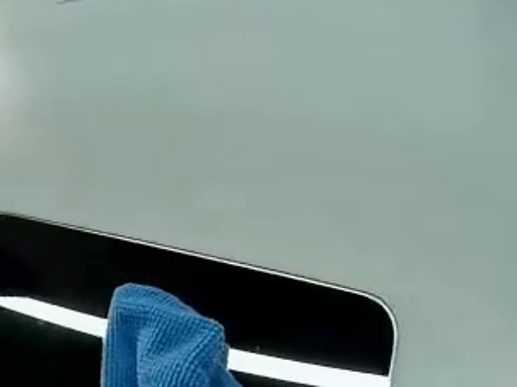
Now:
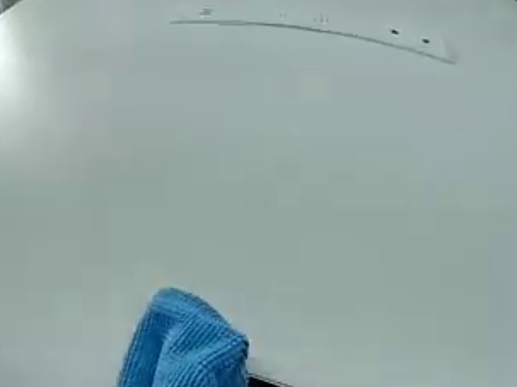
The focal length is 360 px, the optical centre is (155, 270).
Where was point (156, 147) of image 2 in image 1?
[16, 96]
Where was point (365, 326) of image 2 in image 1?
[120, 177]
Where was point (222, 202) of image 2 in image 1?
[45, 120]
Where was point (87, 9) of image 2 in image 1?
[8, 2]
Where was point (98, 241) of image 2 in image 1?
out of view
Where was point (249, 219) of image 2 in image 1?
[58, 126]
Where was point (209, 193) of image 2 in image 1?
[38, 117]
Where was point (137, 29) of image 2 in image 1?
[35, 13]
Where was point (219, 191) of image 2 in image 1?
[45, 114]
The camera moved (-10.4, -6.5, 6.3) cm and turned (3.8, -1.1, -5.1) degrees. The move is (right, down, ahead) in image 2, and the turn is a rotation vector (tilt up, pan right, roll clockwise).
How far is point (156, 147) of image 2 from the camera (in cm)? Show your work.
In image 1: (16, 96)
Lens distortion: too large to triangulate
Depth by eye ≈ 22.0 cm
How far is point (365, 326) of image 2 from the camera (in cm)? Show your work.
In image 1: (120, 177)
Lens distortion: too large to triangulate
Depth by eye ≈ 13.7 cm
